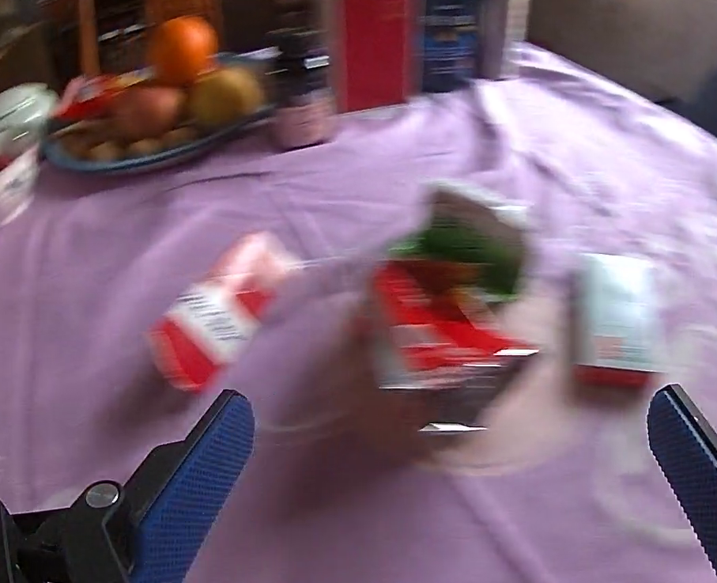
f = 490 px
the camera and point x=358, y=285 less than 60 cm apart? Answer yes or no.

yes

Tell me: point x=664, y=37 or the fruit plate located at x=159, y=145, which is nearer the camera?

The fruit plate located at x=159, y=145, it seems.

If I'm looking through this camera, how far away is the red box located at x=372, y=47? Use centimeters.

The depth is 48.6 cm.

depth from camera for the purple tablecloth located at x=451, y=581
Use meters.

Somewhere near 0.186 m.

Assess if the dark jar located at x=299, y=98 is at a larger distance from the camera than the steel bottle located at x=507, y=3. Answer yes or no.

no

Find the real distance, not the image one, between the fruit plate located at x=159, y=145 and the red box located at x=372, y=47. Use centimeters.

That's roughly 25.3 cm.

